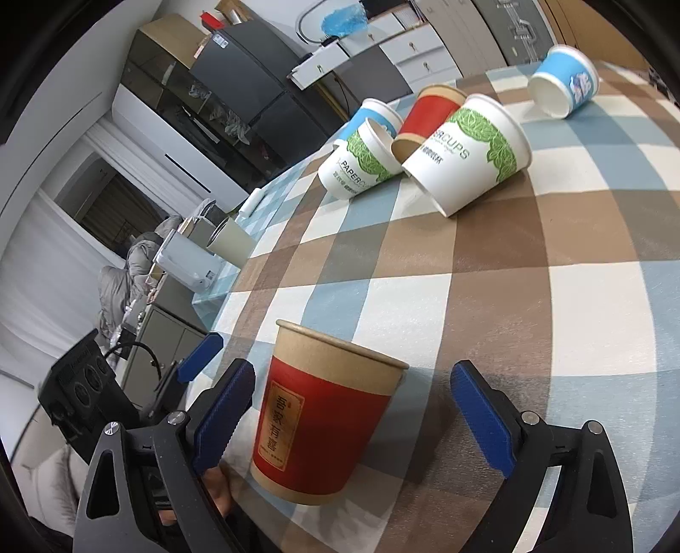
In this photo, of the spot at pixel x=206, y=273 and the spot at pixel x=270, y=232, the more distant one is the spot at pixel x=206, y=273.
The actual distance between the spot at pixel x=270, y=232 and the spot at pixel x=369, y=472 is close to 0.405 meters.
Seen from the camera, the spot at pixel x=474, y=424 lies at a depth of 0.082 meters.
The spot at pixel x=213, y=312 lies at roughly 0.863 meters from the camera.
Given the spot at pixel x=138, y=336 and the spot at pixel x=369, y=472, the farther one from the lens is the spot at pixel x=138, y=336.
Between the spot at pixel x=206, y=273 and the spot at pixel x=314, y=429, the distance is 0.881 meters.
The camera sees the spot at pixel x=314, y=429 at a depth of 0.104 meters.
